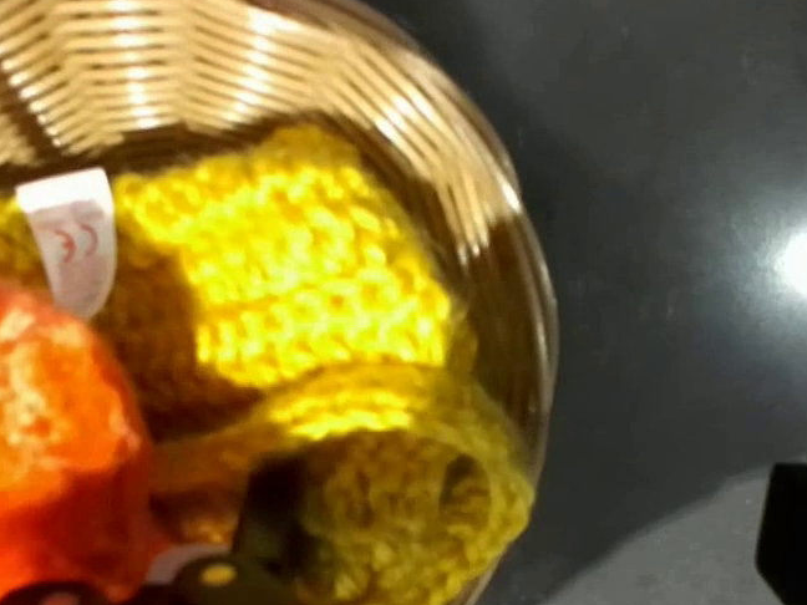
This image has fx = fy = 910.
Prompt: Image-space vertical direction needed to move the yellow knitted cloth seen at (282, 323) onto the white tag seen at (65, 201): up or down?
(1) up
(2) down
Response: 1

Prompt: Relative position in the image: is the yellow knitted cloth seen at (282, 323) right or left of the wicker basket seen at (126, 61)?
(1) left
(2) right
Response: 2

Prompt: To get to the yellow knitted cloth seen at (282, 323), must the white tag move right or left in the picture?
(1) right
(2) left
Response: 1

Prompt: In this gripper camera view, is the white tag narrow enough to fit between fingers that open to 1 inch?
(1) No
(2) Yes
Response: 2

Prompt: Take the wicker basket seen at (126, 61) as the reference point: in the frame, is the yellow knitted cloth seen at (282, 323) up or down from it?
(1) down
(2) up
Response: 1

